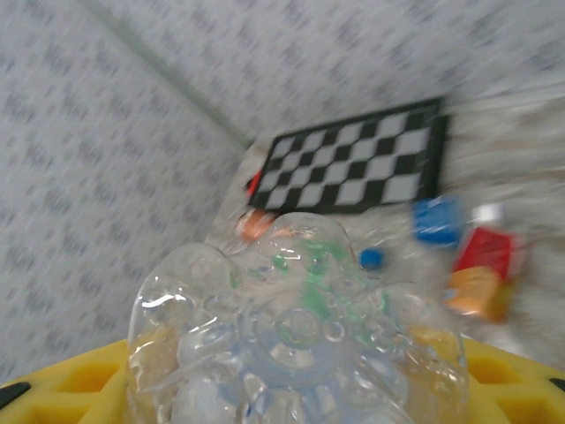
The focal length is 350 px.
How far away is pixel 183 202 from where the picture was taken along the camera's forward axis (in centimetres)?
82.7

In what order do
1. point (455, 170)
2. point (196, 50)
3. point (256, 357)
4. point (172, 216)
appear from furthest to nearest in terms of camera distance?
point (172, 216) > point (196, 50) > point (455, 170) > point (256, 357)

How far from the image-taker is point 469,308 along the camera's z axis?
33.7 cm

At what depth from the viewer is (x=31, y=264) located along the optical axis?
2.019 feet

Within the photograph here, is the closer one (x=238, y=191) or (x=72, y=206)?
(x=72, y=206)

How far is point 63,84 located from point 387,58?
1.929ft

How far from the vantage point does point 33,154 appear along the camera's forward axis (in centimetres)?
61.5

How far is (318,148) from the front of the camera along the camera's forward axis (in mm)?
639

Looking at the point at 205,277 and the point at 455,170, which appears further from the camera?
the point at 455,170

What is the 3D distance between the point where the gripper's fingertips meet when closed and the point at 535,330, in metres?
0.361

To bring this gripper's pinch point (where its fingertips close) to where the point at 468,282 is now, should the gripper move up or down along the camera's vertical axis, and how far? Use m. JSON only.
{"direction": "down", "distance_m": 0.035}

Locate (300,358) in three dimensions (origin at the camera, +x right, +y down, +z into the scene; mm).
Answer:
(3, 26, 62)

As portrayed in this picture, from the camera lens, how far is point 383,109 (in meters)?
0.579

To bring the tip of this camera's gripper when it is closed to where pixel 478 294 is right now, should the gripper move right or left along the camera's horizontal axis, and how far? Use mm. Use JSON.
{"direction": "right", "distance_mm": 190}

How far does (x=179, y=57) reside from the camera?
0.726 metres

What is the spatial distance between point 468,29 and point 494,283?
0.333 meters

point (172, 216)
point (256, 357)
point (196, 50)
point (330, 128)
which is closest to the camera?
point (256, 357)

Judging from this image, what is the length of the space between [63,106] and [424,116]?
2.110 feet

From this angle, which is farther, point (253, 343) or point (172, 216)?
point (172, 216)

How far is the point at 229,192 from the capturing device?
84.2 cm

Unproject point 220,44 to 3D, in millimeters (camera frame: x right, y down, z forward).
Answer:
(-120, -317, 648)

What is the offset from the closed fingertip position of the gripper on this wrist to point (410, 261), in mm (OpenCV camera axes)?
(163, 29, 353)

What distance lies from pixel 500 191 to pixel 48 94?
758 millimetres

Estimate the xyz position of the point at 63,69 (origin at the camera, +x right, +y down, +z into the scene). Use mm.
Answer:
(-415, -269, 642)

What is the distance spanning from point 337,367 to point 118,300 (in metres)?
0.771

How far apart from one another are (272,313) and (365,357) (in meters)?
0.019

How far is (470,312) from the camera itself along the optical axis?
1.100ft
